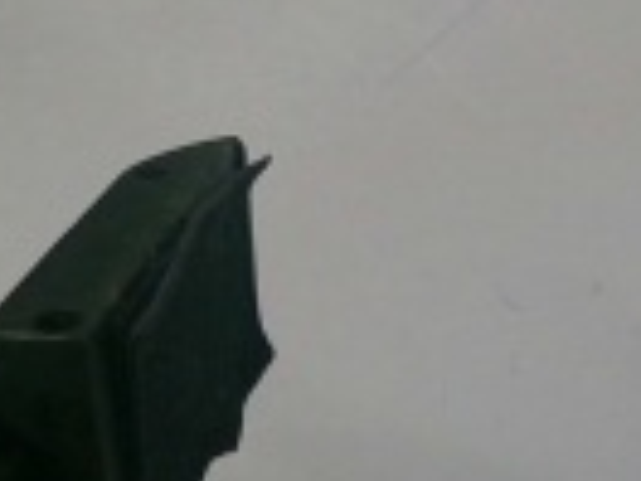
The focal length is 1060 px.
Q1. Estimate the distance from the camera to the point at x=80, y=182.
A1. 24.2 cm.

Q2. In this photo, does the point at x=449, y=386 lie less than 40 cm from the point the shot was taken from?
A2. Yep.

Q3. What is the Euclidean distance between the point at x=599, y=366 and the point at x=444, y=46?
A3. 10.9 cm.

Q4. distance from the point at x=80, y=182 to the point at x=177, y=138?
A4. 2.3 cm.

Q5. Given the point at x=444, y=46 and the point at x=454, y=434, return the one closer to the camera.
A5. The point at x=454, y=434.

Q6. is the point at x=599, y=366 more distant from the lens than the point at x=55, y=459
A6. Yep.

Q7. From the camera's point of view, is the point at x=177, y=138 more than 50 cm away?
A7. Nope.

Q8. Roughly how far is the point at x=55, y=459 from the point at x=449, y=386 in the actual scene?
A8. 11.0 cm.

